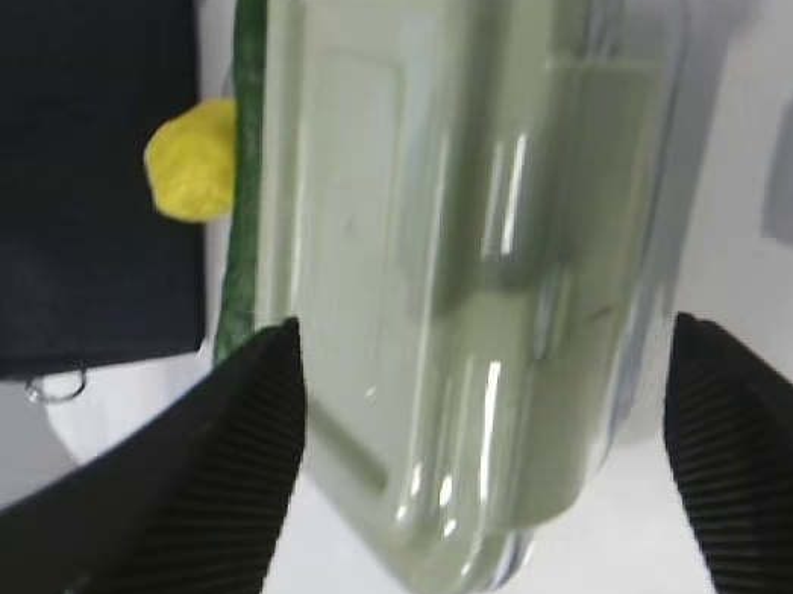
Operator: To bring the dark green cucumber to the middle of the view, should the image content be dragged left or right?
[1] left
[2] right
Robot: [2] right
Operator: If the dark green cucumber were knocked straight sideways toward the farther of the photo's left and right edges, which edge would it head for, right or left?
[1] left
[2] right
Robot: [2] right
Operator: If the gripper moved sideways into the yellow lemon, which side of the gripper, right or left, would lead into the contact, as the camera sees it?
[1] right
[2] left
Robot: [2] left
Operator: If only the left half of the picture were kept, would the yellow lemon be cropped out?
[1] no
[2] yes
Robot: [1] no
